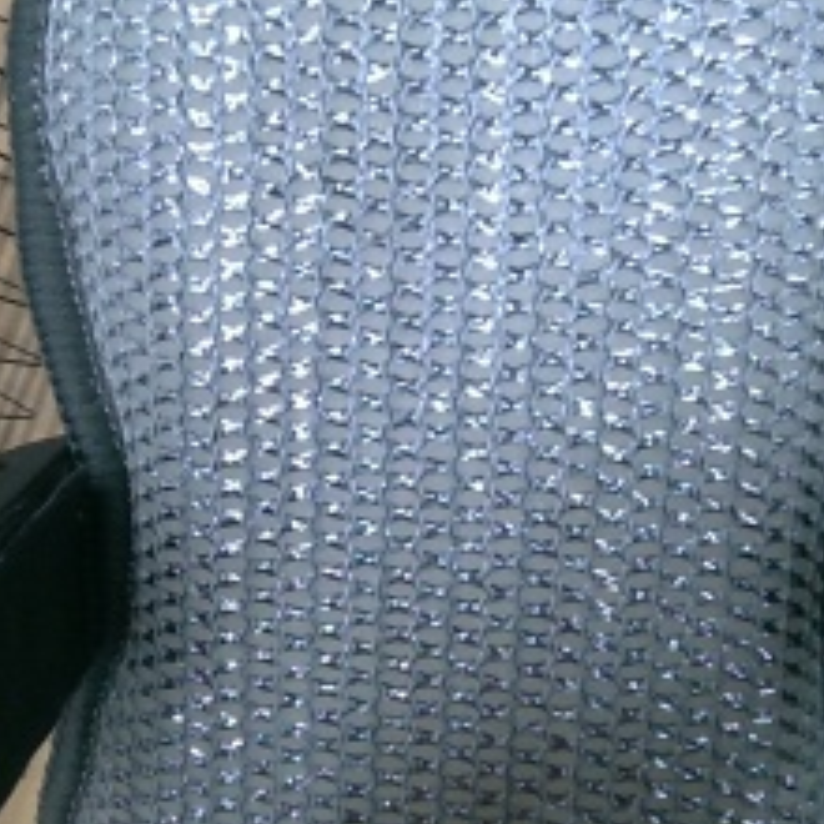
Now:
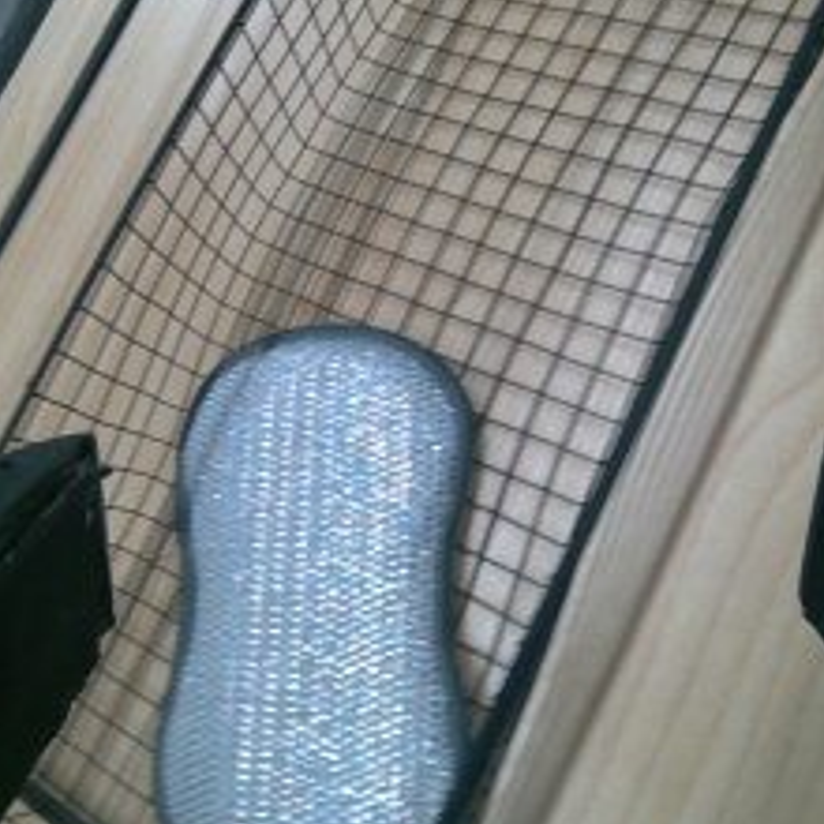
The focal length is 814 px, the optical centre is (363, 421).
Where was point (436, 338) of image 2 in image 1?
out of view
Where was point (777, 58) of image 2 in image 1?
out of view
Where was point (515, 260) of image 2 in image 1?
out of view
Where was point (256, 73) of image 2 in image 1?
out of view
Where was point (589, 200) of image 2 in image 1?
out of view
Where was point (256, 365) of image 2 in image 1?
out of view
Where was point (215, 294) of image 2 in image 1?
out of view
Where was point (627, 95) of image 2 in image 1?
out of view
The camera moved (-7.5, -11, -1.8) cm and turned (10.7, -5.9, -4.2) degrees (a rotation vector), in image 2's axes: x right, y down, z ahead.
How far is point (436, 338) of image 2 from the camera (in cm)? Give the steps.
In image 1: out of view, so can't triangulate
Depth ~ 26.5 cm
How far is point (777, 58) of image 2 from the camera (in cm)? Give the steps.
In image 1: out of view, so can't triangulate
Depth ~ 25.0 cm
